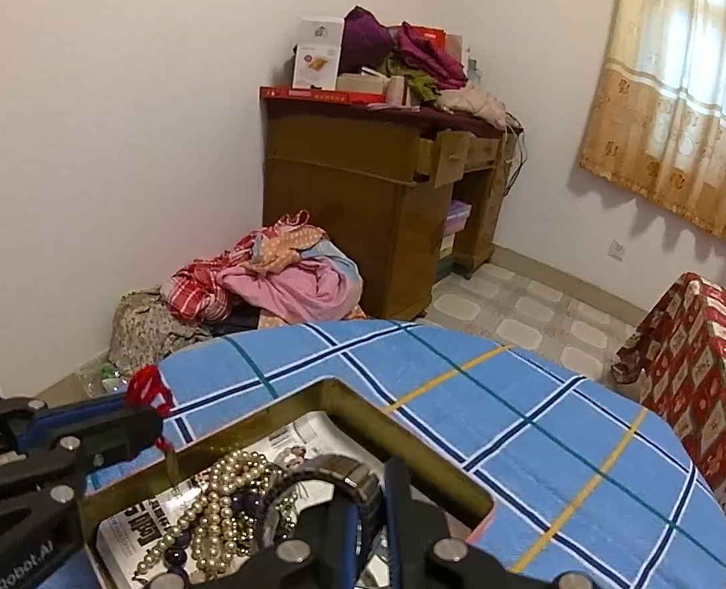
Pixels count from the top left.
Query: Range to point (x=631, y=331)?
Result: 1.8 meters
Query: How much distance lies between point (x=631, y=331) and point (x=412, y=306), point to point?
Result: 1.2 meters
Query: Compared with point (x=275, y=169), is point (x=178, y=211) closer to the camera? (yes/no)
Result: yes
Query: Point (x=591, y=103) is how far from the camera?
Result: 1.6 meters
